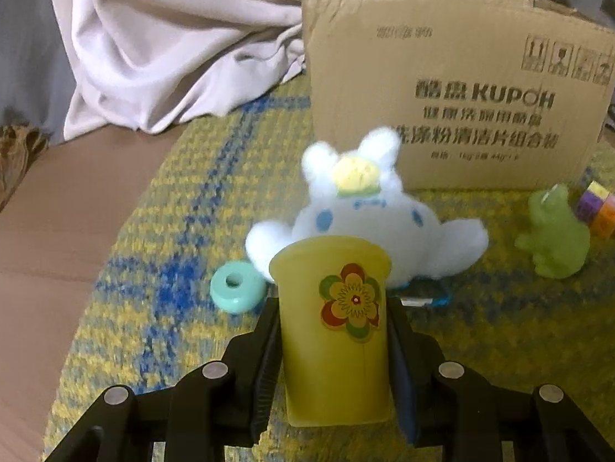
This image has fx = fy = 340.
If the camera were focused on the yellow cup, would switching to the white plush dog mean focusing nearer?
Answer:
no
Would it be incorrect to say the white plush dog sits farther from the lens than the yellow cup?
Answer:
no
